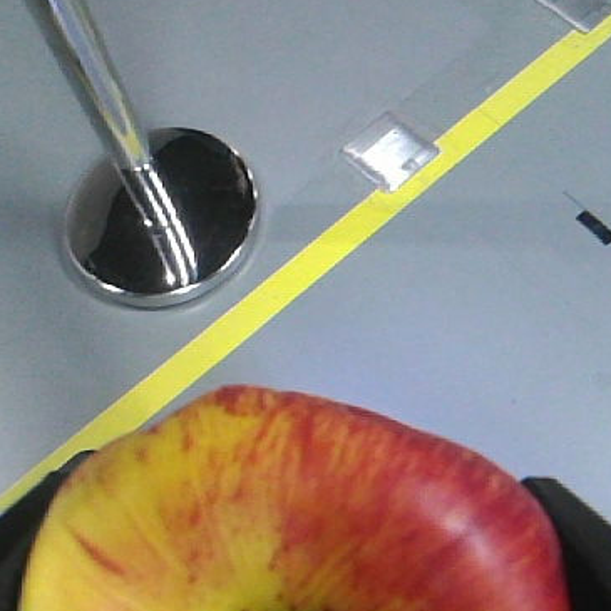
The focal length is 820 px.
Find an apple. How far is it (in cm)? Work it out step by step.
Pixel: (277, 573)
Edge pixels: (25, 571), (561, 571)
Apparent size = 561 − 25 = 536 px
Actual size ≈ 6.0 cm
Distance from the camera = focal length × actual size / apparent size = 820 × 6.0 / 536 = 9.2 cm
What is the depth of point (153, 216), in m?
1.268
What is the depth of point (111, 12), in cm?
153.5
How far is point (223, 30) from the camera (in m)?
1.488
